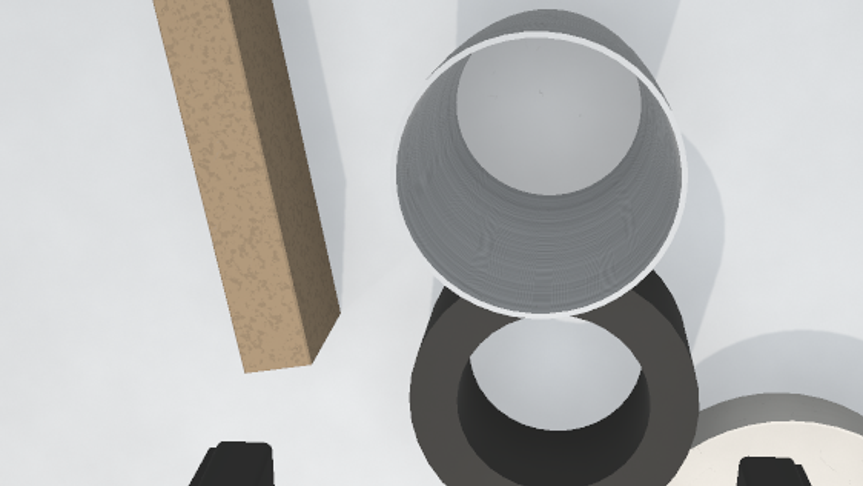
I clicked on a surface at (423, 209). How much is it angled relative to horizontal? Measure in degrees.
89 degrees

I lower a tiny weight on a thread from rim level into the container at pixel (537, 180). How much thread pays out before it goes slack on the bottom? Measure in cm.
11.1 centimetres

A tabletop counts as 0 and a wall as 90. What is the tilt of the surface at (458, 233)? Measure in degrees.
88 degrees

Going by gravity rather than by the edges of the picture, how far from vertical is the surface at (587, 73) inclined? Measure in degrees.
90 degrees

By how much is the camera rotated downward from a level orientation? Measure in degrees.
69 degrees

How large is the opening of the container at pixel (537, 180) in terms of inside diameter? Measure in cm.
8.6 centimetres

